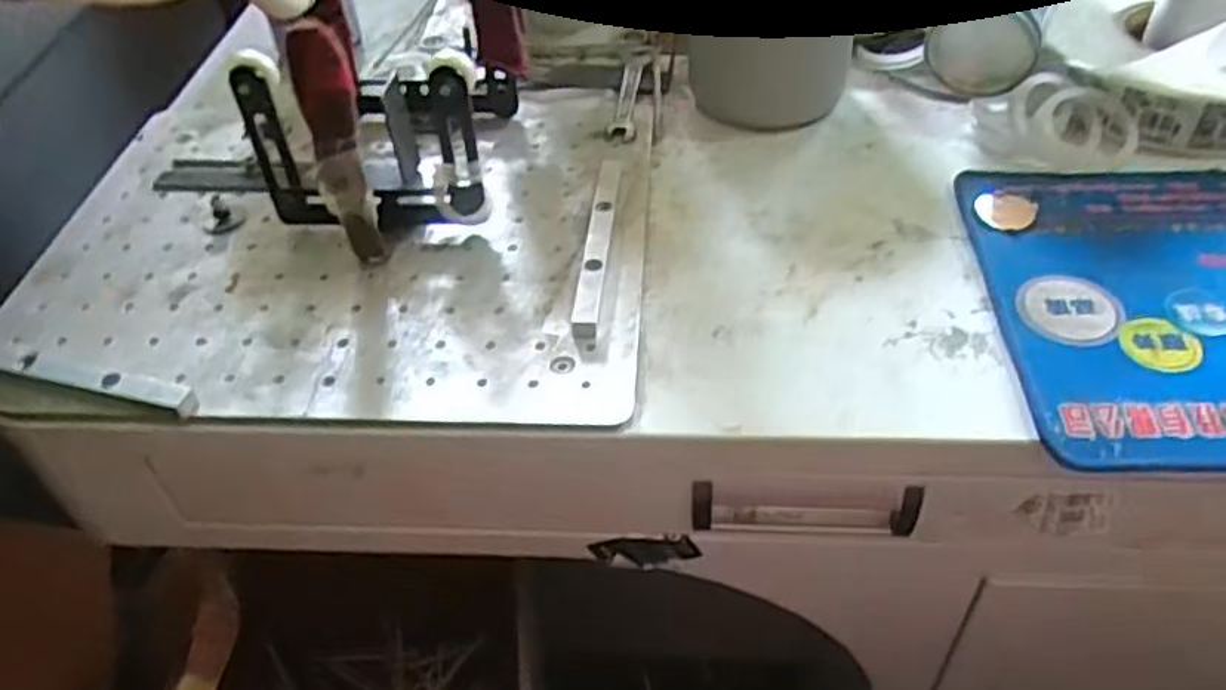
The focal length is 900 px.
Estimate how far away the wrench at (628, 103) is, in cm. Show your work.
Opposite edges: (641, 55), (622, 140)
Physical size parallel to the image plane ≈ 5.9 cm
Size in the image = √((641 - 622)² + (140 - 55)²) = 87 px
Depth = focal length × physical size / size in the image = 900 × 5.9 / 87 = 61.0 cm
